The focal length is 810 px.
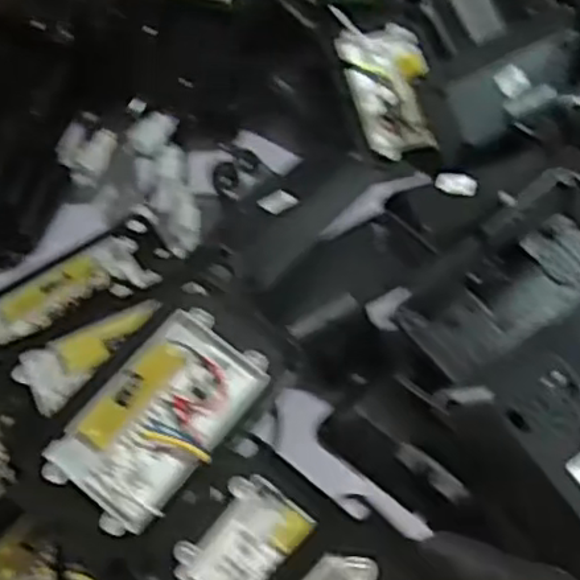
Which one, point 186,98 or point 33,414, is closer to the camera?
point 33,414

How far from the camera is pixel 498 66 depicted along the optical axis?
2.043 feet

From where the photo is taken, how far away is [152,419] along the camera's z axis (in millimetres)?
430

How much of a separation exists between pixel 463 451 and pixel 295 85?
35.2cm

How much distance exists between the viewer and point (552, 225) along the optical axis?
0.520 meters

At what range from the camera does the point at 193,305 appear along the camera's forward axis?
1.528 feet

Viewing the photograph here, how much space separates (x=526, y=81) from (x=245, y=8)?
0.241m

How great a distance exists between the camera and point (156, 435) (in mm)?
426

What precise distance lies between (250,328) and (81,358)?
0.098m

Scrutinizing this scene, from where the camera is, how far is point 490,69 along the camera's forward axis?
24.37 inches

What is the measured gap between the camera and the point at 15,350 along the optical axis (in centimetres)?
46.0

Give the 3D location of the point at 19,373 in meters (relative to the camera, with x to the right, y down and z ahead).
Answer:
(-0.153, 0.047, 0.456)

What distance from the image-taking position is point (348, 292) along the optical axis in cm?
51.5

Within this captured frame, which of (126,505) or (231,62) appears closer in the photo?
(126,505)

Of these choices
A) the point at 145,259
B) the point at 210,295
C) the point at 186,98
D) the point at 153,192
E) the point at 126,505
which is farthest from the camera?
the point at 186,98

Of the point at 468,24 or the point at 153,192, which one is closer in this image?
the point at 153,192

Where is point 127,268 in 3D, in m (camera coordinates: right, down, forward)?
(-0.106, -0.014, 0.527)

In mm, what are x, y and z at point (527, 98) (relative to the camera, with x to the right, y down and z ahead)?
(181, -146, 624)

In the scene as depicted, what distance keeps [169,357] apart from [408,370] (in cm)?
14.1

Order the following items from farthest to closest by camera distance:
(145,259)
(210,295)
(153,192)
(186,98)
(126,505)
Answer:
(186,98), (153,192), (145,259), (210,295), (126,505)

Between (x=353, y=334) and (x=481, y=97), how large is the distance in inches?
9.07

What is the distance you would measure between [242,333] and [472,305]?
0.475 ft

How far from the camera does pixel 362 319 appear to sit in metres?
0.510
